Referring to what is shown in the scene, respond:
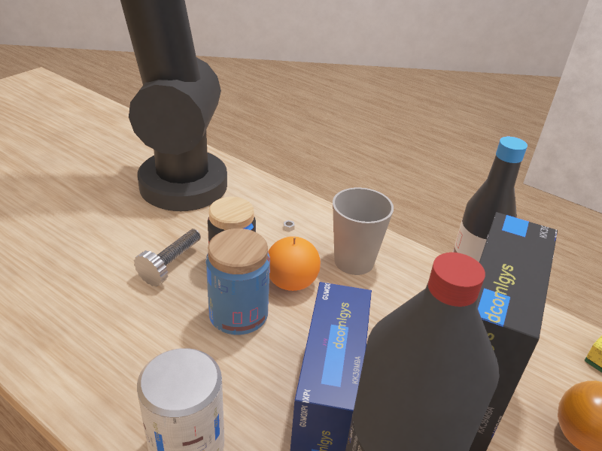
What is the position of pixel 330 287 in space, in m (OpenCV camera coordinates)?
(0.033, 0.069, 0.627)

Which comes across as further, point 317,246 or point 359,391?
point 317,246

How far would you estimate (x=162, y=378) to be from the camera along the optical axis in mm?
495

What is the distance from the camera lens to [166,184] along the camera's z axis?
87.0cm

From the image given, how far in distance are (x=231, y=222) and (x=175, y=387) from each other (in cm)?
26.1

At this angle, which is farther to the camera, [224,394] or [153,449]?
[224,394]

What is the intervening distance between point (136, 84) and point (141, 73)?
210.6cm

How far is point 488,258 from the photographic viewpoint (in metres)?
0.516

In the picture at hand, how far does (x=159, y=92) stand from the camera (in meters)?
0.764

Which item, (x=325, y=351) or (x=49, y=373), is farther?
(x=49, y=373)

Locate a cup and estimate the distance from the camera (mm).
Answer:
(357, 234), 728 mm

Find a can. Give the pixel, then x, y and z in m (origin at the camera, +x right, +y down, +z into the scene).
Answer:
(182, 402), at (-0.101, 0.150, 0.477)

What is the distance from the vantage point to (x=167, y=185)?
86.8 cm

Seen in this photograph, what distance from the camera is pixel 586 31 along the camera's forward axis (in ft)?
6.067

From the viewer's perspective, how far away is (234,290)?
631 millimetres

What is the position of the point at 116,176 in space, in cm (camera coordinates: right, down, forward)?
(-31.0, -8.3, 94.2)

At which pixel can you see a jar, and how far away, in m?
(238, 281), 0.622 m

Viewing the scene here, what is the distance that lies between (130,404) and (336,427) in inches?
8.97

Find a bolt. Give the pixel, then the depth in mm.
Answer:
(156, 264), 715 mm

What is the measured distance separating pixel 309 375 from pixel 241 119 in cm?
210.5

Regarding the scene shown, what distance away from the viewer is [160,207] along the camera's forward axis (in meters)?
0.871
